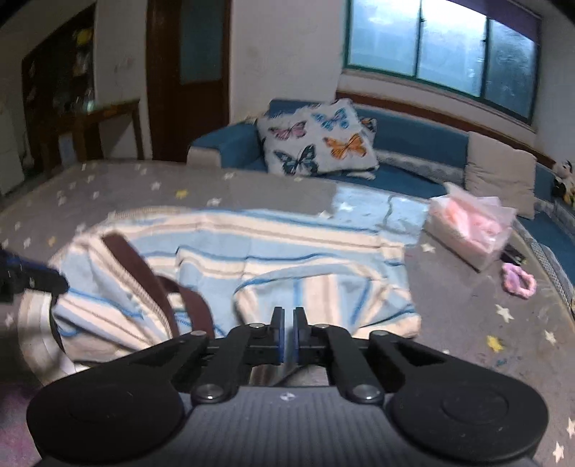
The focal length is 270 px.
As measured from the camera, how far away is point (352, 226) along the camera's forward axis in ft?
1.117

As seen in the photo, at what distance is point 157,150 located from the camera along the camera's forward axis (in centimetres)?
223.0

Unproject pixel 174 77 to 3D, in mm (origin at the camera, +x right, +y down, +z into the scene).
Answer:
(-1057, -1611, 1977)

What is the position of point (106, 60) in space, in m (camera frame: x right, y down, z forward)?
(-1.822, -1.894, 1.705)

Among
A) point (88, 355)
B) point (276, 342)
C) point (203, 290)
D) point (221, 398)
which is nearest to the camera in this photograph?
point (221, 398)

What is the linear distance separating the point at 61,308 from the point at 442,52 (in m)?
2.865

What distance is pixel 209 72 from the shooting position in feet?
6.370

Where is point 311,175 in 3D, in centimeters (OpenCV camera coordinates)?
(13.1, -38.8, 137.1)

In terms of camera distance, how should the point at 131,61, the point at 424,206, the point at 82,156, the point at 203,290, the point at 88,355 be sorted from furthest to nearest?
the point at 131,61, the point at 82,156, the point at 424,206, the point at 203,290, the point at 88,355

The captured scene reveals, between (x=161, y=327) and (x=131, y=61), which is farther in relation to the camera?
(x=131, y=61)

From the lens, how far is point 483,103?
171.4 cm

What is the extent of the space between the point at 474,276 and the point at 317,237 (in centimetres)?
22.3

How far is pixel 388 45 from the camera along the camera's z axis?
177.3 cm

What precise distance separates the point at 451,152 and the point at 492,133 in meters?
0.672

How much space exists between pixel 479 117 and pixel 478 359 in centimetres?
249.7

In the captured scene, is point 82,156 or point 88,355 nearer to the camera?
point 88,355

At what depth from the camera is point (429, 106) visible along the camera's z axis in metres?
1.800

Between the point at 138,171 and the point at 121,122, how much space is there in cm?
229.4

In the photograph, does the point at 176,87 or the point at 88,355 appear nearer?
the point at 88,355

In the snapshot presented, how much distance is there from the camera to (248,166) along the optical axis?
4.683 feet

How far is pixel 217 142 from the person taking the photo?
1.222 m

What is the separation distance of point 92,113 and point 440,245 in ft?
7.754

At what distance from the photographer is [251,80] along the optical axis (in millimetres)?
1686
